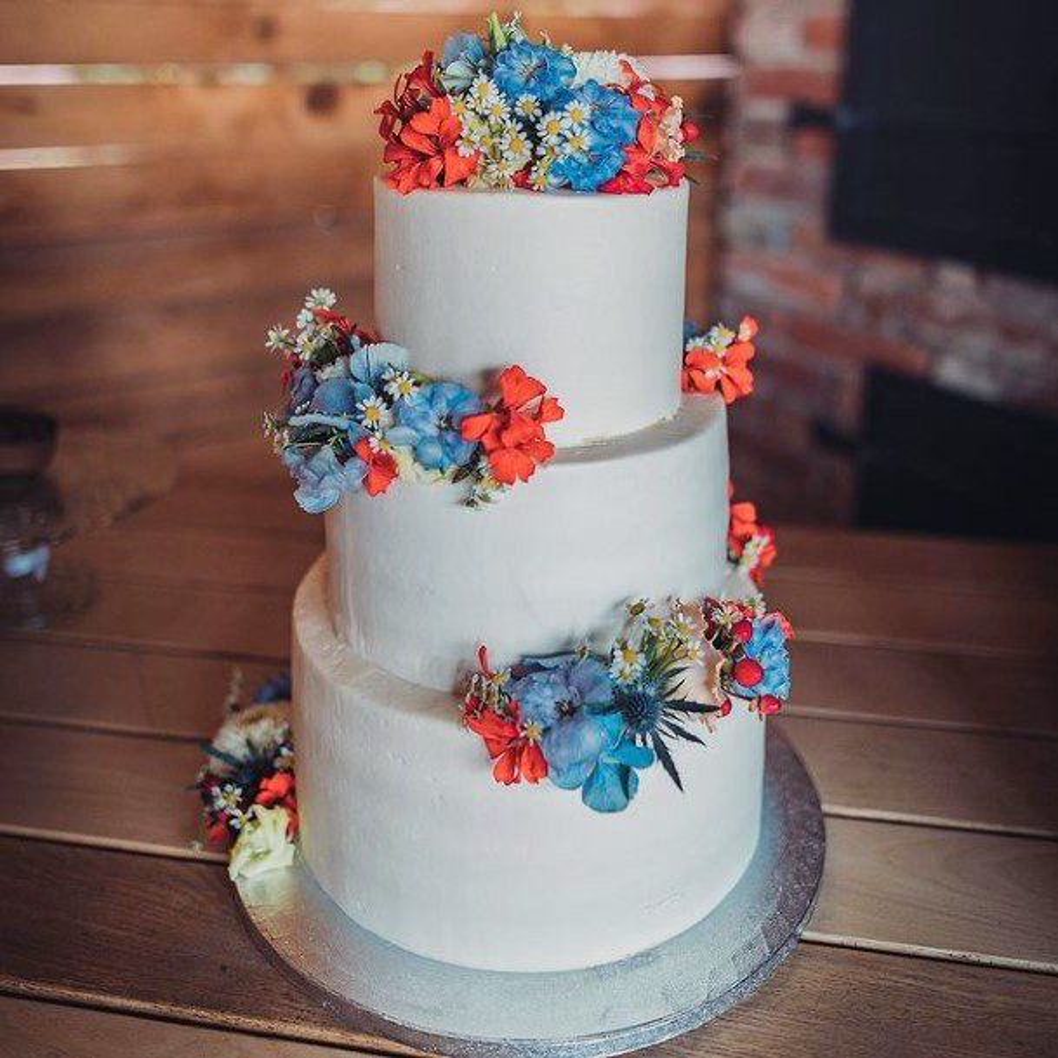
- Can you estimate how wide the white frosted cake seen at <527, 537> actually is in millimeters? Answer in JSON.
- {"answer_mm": 224}
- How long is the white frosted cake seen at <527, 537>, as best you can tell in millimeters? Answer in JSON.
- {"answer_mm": 483}
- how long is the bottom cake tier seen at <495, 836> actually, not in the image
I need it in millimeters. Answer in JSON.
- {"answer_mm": 238}
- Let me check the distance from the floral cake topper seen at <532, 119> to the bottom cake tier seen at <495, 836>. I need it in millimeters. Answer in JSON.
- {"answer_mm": 365}
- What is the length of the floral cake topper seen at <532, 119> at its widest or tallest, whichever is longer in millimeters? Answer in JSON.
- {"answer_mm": 157}
